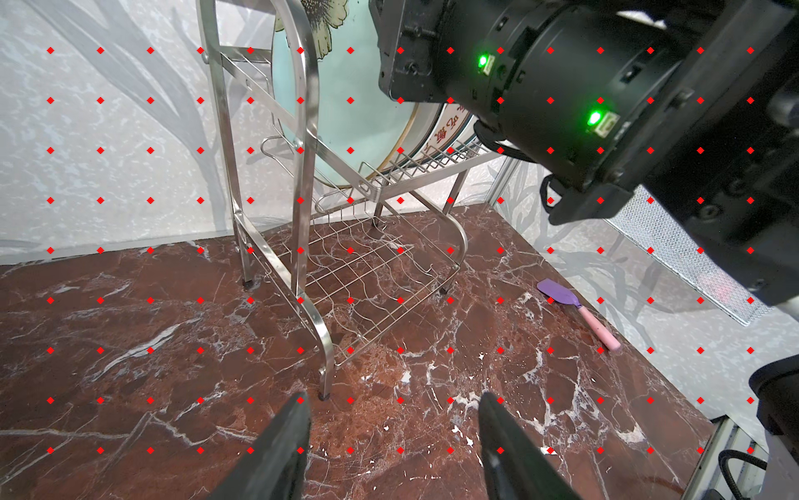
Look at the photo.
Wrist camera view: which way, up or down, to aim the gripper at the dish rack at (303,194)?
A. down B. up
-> B. up
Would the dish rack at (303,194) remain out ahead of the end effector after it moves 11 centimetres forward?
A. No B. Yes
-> B. Yes
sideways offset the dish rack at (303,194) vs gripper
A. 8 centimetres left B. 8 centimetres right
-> A. 8 centimetres left
